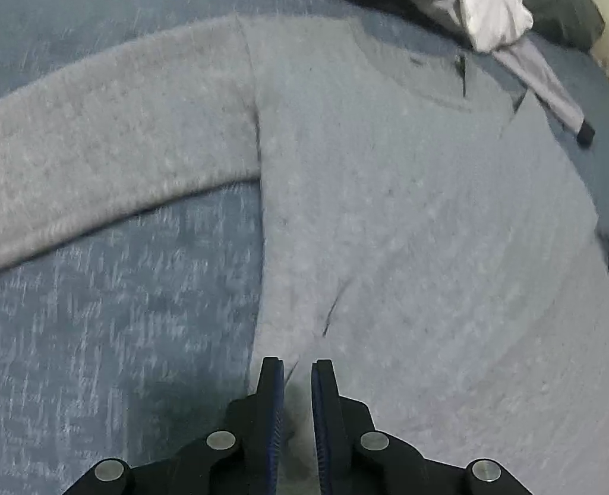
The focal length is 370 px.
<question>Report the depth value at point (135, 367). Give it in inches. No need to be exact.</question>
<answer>Around 6 in.</answer>
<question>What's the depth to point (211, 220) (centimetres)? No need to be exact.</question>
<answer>The camera is 21 cm from point (211, 220).</answer>
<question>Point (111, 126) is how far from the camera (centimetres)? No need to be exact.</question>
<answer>The camera is 21 cm from point (111, 126).</answer>
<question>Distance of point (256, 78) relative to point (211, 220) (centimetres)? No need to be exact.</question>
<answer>Estimated: 13 cm.</answer>
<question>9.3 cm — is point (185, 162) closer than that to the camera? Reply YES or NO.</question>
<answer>NO.</answer>
